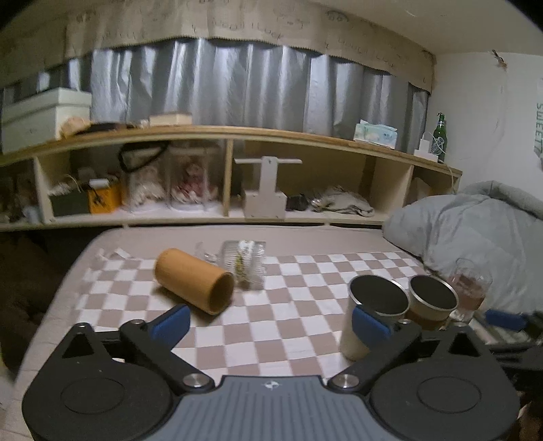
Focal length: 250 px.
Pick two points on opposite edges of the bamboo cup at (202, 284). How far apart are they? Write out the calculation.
Actual size ≈ 13.7 cm
Edges: (156, 259), (231, 300)
Size in the image = √((231 − 156)² + (300 − 259)²) = 85 px
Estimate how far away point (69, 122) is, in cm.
53.5
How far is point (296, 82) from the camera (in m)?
0.900
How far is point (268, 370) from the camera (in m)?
0.292
